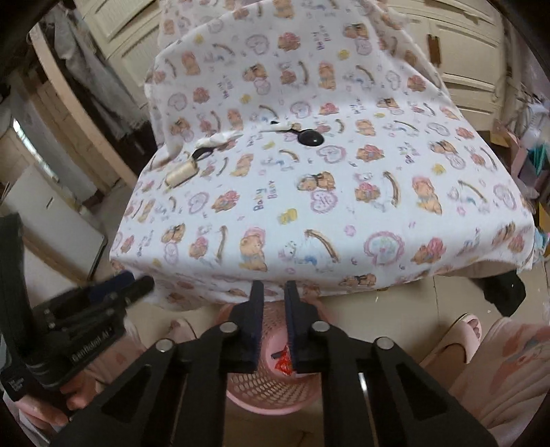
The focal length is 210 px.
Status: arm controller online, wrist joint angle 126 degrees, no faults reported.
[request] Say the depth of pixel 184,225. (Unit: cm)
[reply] around 22.8 centimetres
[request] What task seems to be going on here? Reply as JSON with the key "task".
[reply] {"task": "handling or arranging a patterned cloth spread over a surface"}
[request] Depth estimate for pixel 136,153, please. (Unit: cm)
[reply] around 75.3 centimetres
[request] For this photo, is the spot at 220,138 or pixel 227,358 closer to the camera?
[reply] pixel 227,358
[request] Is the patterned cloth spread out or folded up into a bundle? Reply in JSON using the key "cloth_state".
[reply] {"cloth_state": "spread out"}
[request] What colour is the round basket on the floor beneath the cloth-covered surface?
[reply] Pink
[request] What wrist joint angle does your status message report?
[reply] My status message reports a wrist joint angle of 126 degrees.
